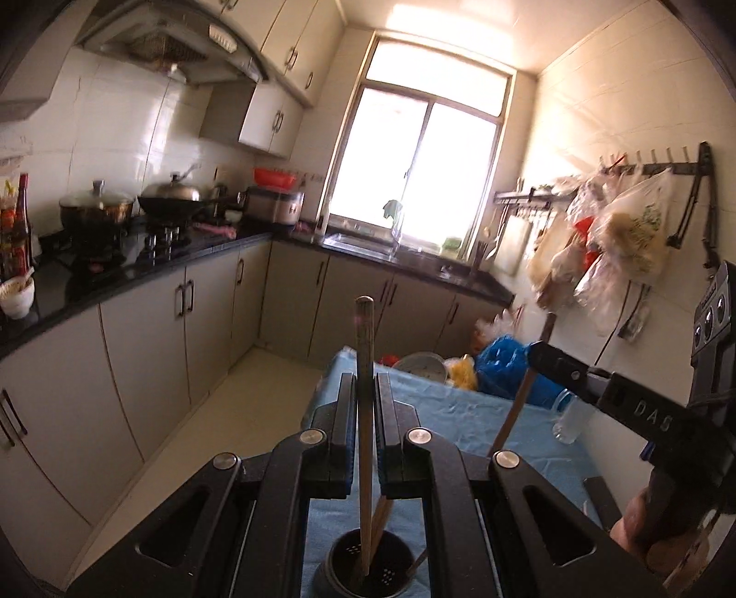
How far off is pixel (238, 129) from whoever took this picture? Answer in m. Answer: 1.15 meters.
How far off is pixel (469, 290) from whoever took this picture? Answer in m. Answer: 1.50 meters.
How far off is pixel (553, 211) from whoever took this picture? Answer in m. Answer: 1.16 meters.
How far off is pixel (394, 341) from whoever took this picture? Answer in m. Answer: 1.66 meters.
How far off is pixel (273, 408) from whoever took this picture? Answer in m. Answer: 1.34 meters.
How far off is pixel (403, 235) from whoever took this picture? Answer in m. Answer: 2.08 meters.
